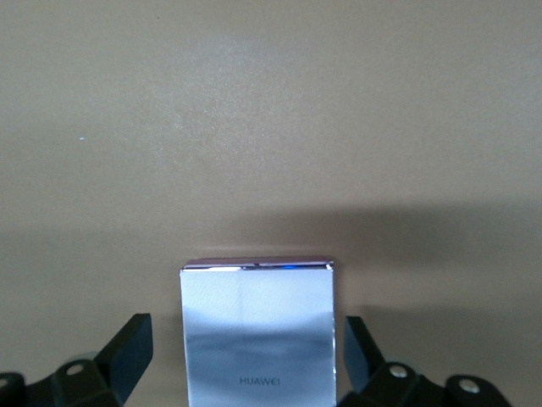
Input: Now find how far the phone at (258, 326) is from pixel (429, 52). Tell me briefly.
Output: I get 155 millimeters.
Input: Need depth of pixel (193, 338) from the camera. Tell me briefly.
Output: Approximately 162 millimeters.
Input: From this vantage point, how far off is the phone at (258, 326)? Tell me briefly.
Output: About 159 millimeters.
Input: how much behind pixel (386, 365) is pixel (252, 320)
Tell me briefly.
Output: My estimate is 51 millimeters.
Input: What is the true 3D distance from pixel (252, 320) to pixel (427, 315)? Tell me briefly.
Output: 88 millimeters
